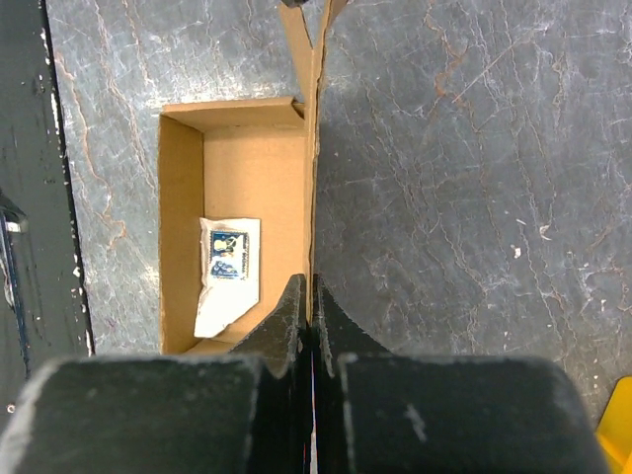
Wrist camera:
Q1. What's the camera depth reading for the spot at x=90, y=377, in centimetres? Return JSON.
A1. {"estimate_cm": 3.3}

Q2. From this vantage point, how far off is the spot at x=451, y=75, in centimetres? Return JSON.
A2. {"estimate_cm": 27.9}

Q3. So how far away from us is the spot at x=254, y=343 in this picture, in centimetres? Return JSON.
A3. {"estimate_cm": 8.4}

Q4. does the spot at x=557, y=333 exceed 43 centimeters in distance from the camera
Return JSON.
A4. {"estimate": false}

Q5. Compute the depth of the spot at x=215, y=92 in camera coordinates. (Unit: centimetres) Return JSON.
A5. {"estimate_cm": 29.5}

